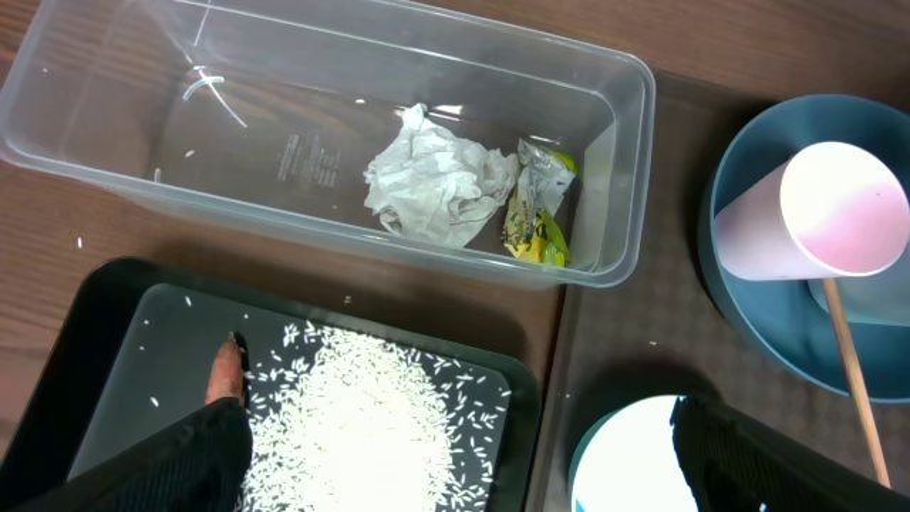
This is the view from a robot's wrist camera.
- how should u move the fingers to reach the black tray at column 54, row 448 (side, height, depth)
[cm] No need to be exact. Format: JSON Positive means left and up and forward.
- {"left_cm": 23, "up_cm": -14, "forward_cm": 11}
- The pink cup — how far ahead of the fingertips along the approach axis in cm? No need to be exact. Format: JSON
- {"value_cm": 18}
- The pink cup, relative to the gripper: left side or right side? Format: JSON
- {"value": "right"}
